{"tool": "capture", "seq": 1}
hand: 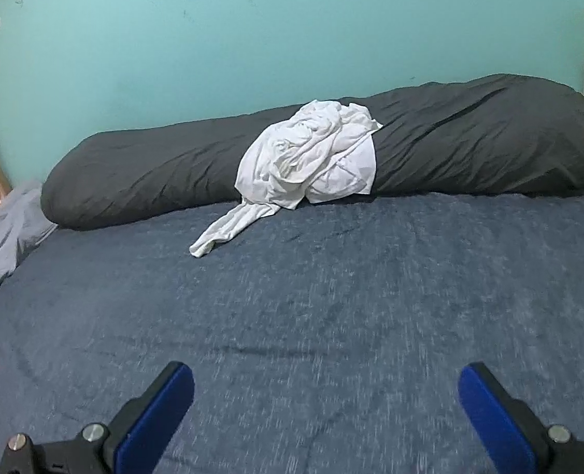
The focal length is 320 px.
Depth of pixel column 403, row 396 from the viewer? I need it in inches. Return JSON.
{"estimate_in": 12.4}

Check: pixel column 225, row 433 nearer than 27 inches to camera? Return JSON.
{"estimate": true}

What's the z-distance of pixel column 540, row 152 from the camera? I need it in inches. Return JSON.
{"estimate_in": 21.2}

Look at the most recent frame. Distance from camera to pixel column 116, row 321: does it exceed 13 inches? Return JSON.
{"estimate": true}

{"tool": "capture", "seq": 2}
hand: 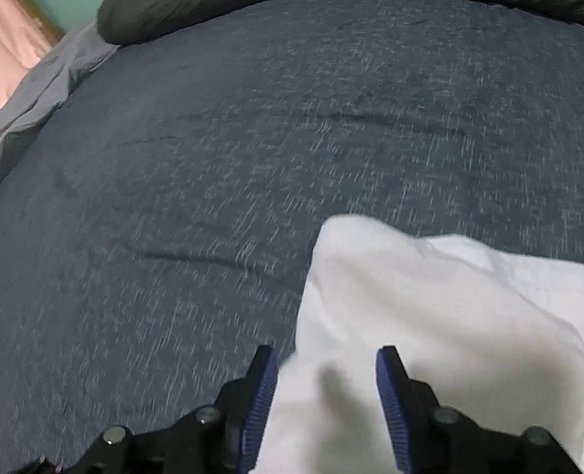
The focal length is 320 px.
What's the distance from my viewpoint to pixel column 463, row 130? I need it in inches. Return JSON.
{"estimate_in": 10.0}

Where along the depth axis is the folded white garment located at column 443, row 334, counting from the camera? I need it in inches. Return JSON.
{"estimate_in": 5.9}

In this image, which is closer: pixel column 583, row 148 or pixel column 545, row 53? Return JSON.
{"estimate": "pixel column 583, row 148"}

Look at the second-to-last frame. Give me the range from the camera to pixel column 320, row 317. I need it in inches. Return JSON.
{"estimate_in": 17.5}

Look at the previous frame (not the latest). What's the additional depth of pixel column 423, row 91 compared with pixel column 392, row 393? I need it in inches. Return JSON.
{"estimate_in": 15.4}

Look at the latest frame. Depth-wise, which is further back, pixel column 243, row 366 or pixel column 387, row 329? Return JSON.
{"estimate": "pixel column 243, row 366"}

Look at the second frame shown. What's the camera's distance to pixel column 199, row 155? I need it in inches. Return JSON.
{"estimate_in": 13.1}

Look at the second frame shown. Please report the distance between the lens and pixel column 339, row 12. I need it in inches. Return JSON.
{"estimate_in": 18.0}

